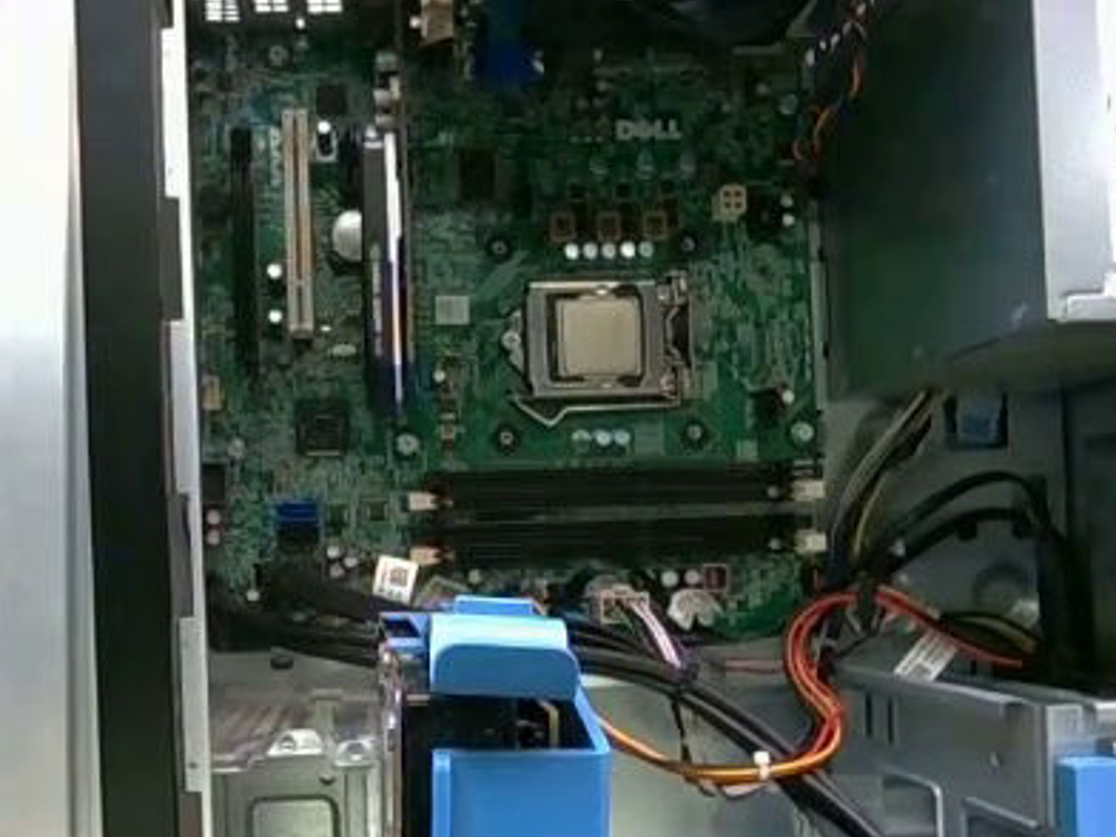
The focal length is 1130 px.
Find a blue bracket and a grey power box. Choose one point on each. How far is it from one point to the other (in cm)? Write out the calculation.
Blue bracket: at (516, 815), depth ≈ 12.6 cm
Grey power box: at (1069, 183), depth ≈ 30.5 cm
Offset in the image plane ≈ 21.4 cm
Depth offset = 30.5 - 12.6 = 17.9 cm
Distance = √(offset in the image plane² + depth offset²) = √(21.4² + 17.9²) = 27.9 cm
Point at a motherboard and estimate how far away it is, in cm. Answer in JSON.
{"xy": [511, 334], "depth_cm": 43.7}
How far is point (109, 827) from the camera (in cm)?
27.9
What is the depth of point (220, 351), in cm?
43.5
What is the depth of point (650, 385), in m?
0.438
